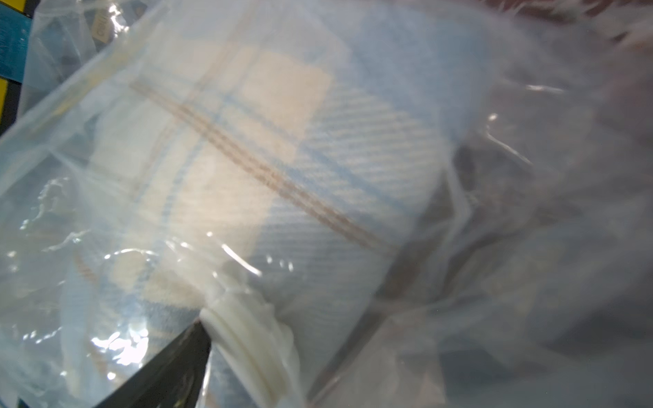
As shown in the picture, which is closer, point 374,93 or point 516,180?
point 374,93

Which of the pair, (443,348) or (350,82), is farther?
(443,348)

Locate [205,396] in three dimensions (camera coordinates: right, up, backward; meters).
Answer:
(-0.061, -0.090, -0.116)

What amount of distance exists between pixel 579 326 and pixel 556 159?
62 mm

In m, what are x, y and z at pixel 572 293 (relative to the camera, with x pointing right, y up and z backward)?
(0.097, -0.033, -0.095)

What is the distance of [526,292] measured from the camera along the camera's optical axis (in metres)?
0.102

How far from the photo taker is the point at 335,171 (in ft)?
0.259

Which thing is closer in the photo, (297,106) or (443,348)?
(297,106)

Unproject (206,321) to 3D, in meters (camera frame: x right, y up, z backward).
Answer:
(-0.048, -0.043, -0.092)

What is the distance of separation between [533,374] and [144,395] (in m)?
0.140

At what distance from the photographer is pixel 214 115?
3.41 inches

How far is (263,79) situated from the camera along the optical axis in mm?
85

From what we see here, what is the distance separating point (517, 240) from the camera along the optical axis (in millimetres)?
105

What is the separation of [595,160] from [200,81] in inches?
6.29

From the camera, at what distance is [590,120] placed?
9.7 cm

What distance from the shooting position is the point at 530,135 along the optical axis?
10.5cm

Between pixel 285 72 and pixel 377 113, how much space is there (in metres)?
0.037

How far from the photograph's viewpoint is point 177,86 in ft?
0.308

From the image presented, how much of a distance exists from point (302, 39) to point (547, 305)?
0.138 m

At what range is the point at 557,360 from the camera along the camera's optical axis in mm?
96

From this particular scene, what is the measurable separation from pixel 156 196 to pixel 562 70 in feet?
0.581
